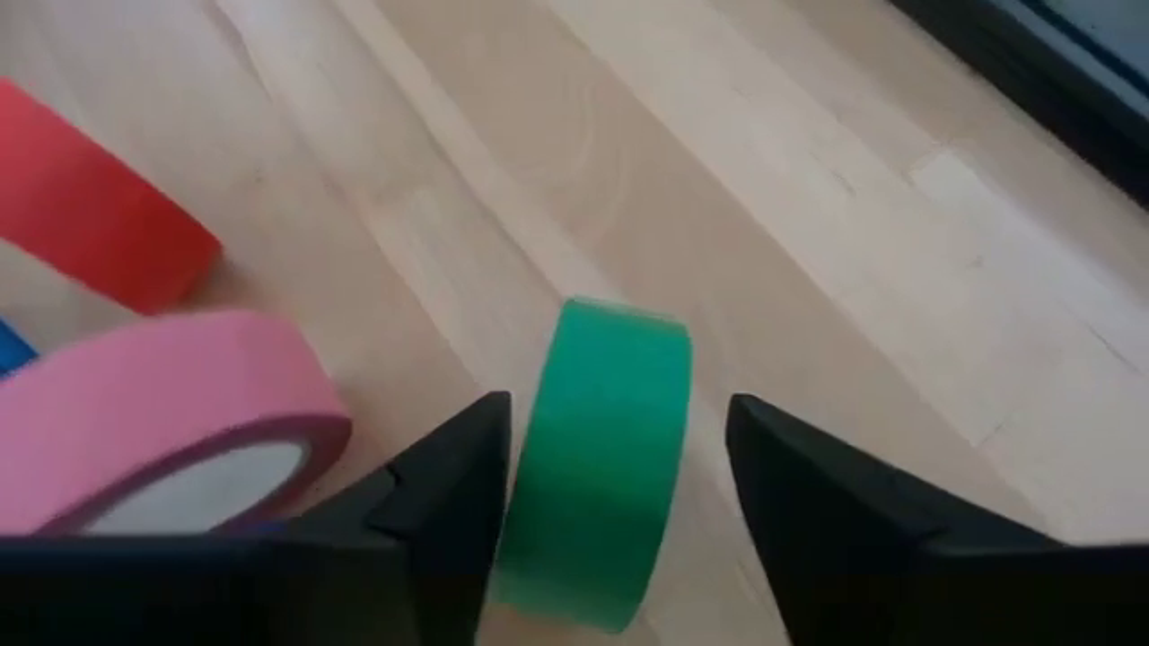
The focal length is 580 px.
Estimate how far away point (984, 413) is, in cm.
15.4
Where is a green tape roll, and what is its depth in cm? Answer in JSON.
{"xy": [600, 458], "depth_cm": 8.9}
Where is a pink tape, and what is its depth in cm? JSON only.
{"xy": [182, 388], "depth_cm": 9.5}
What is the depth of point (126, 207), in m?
0.120
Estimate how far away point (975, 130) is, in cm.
18.5
